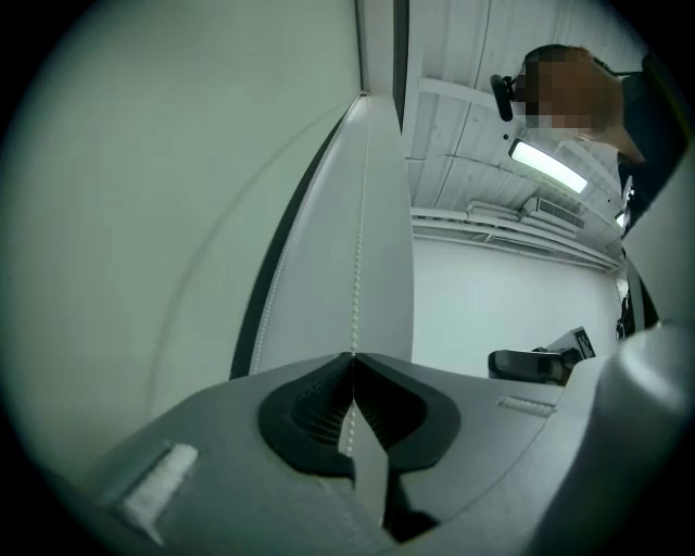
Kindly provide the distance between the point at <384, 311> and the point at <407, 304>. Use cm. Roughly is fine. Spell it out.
Three centimetres
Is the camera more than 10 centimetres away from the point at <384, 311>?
Yes
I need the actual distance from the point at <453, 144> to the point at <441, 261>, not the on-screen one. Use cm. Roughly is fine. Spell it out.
One hundred twenty-four centimetres
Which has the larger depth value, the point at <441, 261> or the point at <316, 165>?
The point at <441, 261>
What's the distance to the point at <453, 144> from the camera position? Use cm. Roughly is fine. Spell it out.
One hundred nine centimetres
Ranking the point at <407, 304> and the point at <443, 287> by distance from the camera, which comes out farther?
The point at <443, 287>
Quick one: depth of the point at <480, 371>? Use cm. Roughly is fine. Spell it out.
One hundred twenty-nine centimetres
